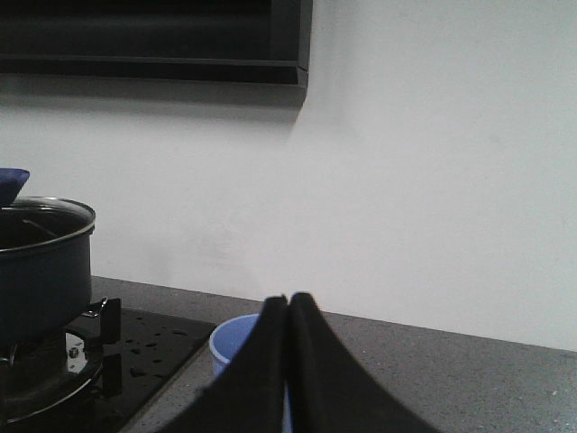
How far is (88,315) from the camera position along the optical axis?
45.0 cm

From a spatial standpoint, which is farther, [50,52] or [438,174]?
[50,52]

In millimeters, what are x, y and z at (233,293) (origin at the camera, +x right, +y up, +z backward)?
(-87, -127, -650)

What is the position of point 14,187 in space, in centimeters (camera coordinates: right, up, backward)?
(-26.2, 1.9, -42.1)

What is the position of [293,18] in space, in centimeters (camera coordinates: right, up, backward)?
(0.1, 21.5, -50.6)

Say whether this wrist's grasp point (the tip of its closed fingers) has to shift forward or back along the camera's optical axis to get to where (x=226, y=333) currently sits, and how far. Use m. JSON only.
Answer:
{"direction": "forward", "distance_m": 0.218}

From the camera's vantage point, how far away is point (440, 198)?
1.870ft

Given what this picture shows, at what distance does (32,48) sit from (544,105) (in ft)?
2.206

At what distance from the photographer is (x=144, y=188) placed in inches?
25.87

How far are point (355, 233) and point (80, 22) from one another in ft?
1.526

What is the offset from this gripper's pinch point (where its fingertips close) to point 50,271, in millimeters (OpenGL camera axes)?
(-205, -23, -259)

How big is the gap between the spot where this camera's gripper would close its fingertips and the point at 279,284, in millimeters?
520

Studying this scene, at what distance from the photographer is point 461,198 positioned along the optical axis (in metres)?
0.565

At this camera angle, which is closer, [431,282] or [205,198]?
[431,282]

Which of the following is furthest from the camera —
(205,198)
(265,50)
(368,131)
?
(205,198)

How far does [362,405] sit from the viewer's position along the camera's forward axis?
0.066 meters

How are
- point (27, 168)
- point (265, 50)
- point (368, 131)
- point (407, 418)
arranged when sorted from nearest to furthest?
point (407, 418) < point (265, 50) < point (368, 131) < point (27, 168)

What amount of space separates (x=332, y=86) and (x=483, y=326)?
0.370 meters

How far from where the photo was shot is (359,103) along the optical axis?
0.572 metres

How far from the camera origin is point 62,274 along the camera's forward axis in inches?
15.33

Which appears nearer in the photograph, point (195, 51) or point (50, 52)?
point (195, 51)

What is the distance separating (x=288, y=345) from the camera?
0.295ft

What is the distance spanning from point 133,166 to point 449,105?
0.447 meters

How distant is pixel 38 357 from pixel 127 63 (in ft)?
1.195

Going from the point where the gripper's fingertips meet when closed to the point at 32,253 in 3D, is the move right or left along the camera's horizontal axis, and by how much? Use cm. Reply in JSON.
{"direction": "left", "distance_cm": 21.0}

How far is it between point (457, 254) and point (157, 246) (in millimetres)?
428

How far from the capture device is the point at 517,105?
533 millimetres
